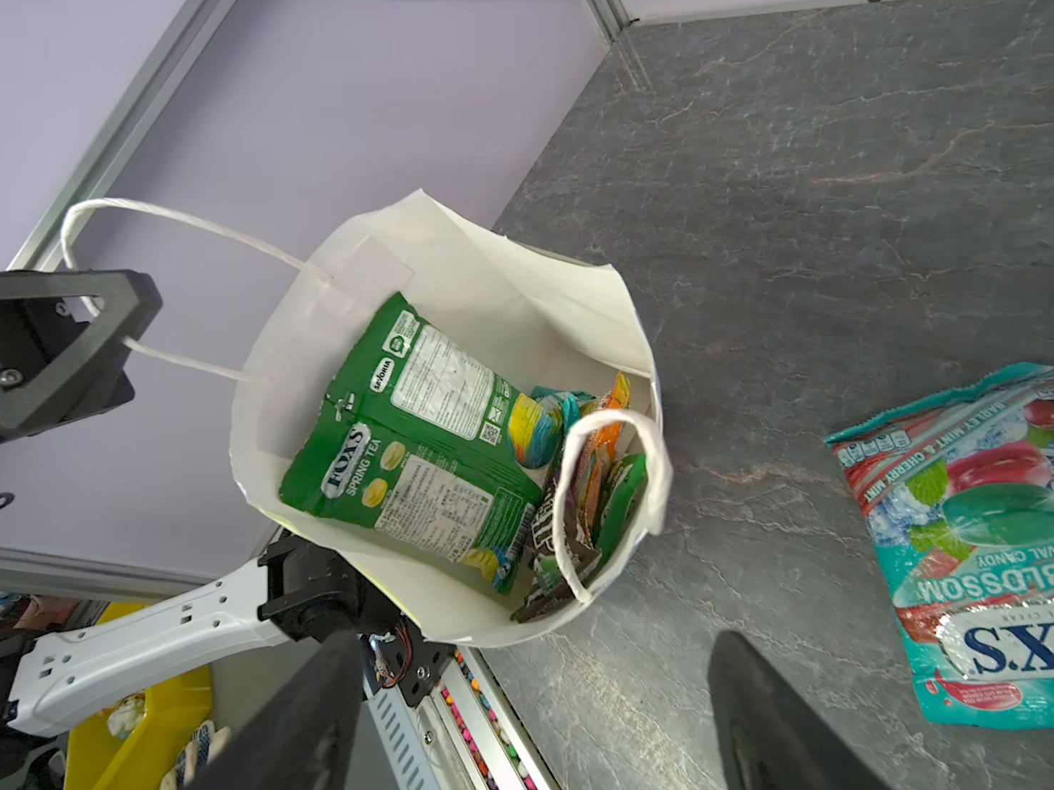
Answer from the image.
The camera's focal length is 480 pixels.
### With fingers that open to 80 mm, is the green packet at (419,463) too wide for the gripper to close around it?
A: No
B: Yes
B

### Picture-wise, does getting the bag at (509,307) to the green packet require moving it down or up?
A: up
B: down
B

